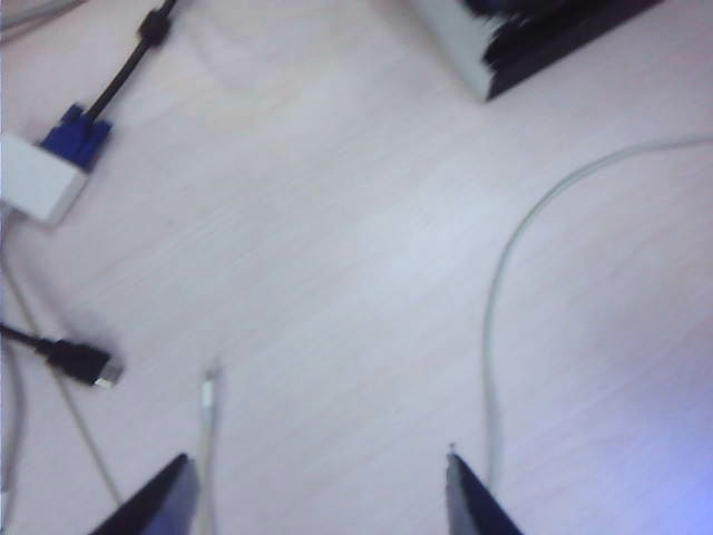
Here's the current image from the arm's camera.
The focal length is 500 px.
### does the tool need to go right to center on the black plug at 85,361
A. Yes B. No
B.

### How far away does the black plug at 85,361 sit from the point where this was shot?
A. 30 cm B. 14 cm
A.

### Is the blue plug at 76,138 on the gripper's right or left side?
A. left B. right
A.

### Along the approach axis only, how far from the fingertips to the blue plug at 76,138?
A. 56 cm B. 26 cm C. 38 cm D. 18 cm
B.

